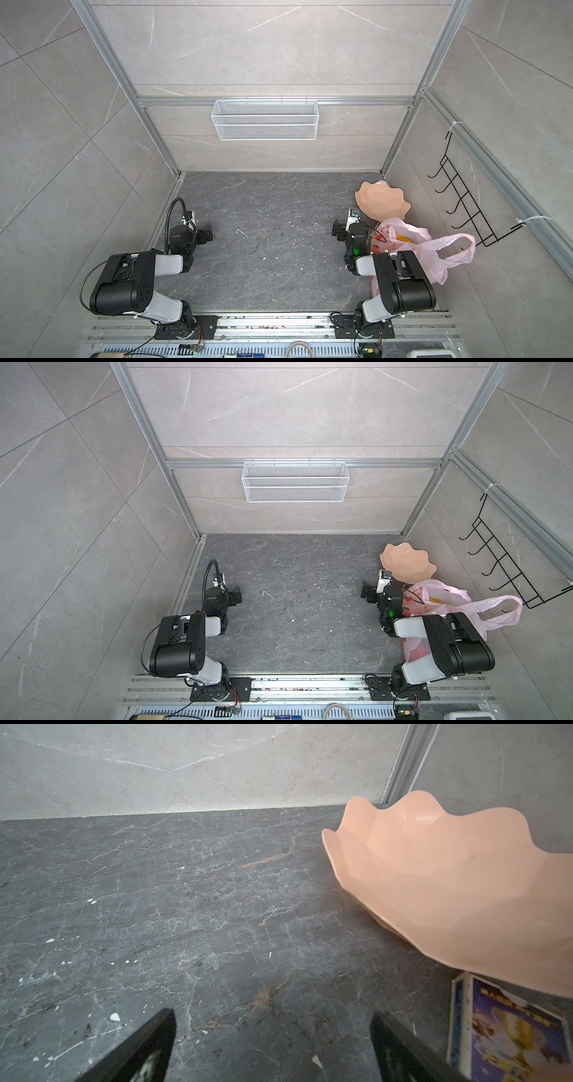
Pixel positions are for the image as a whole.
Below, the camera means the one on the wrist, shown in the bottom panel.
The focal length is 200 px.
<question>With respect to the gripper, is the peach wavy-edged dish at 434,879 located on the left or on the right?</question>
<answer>right</answer>
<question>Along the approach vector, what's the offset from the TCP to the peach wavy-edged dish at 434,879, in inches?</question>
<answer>6.9 in</answer>
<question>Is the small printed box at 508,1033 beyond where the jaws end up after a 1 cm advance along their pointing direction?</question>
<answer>yes</answer>
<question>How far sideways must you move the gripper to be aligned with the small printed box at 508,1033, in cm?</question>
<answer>16.2 cm right</answer>
